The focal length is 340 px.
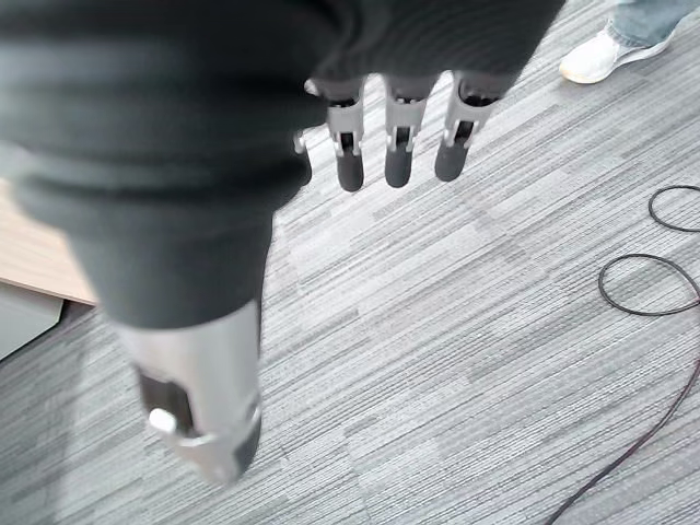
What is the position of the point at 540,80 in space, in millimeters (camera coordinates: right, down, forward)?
(466, -448, 778)

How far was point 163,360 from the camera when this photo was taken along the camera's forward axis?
7.9 centimetres

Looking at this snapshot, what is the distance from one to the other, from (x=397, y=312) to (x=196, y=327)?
1.874 feet

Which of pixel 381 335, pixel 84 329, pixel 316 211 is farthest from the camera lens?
pixel 84 329

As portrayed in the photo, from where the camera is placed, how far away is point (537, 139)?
2.319 ft

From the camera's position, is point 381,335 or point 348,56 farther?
point 381,335

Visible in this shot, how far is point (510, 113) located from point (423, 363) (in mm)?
593

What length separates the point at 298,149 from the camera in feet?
0.222

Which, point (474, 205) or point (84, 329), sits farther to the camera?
point (84, 329)

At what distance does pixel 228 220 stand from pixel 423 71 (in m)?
0.057

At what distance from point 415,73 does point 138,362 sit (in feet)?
0.312

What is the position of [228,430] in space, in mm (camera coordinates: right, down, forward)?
(-30, 43, 98)

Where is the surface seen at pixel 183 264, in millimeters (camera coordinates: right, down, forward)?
(-27, -3, 63)

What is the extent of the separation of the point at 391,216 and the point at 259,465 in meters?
0.542

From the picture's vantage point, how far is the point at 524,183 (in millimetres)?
664

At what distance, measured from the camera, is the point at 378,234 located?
2.390ft

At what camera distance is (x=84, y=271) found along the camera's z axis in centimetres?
6.7

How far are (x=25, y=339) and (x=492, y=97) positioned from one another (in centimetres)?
134.9

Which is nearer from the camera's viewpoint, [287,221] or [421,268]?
[421,268]

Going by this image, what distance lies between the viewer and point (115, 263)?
61 millimetres

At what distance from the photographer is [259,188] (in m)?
0.063

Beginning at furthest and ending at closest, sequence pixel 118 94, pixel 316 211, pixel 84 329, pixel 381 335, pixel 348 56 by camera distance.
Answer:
pixel 84 329, pixel 316 211, pixel 381 335, pixel 348 56, pixel 118 94

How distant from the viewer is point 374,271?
68.7 centimetres
